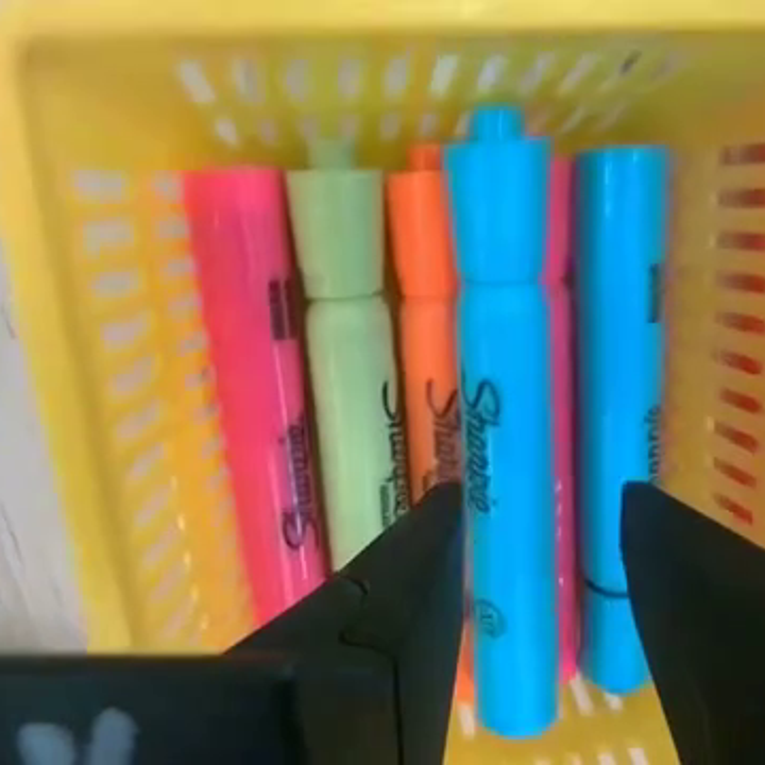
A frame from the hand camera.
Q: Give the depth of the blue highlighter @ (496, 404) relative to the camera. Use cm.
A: Roughly 12.4 cm
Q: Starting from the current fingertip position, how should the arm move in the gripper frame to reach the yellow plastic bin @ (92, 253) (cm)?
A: 6.3 cm to the left; 4.0 cm up; 0.1 cm back
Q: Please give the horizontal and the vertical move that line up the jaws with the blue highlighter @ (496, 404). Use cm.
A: 0.7 cm to the left; 0.9 cm up
